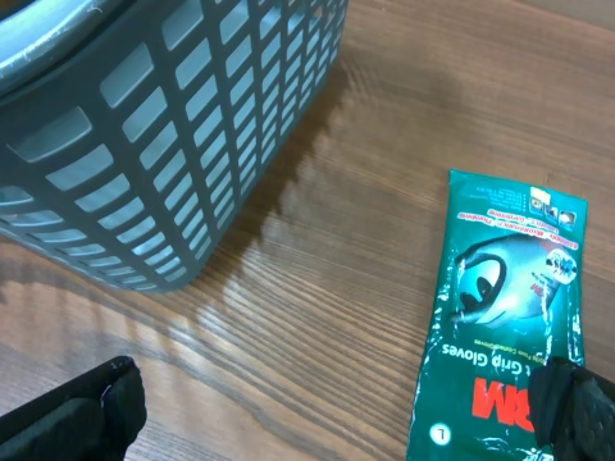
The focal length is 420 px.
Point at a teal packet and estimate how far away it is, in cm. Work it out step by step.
Location: (505, 319)
Endpoints: (431, 315), (582, 339)
Size in the image = √((582 - 431)² + (339 - 315)²) = 153 px
Actual size ≈ 13.0 cm
Depth = focal length · actual size / size in the image = 420 · 13.0 / 153 = 35.7 cm
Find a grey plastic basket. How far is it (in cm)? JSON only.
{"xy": [106, 146], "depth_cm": 16.8}
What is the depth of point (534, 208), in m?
0.400
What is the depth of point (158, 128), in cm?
19.3
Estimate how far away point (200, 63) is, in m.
0.201
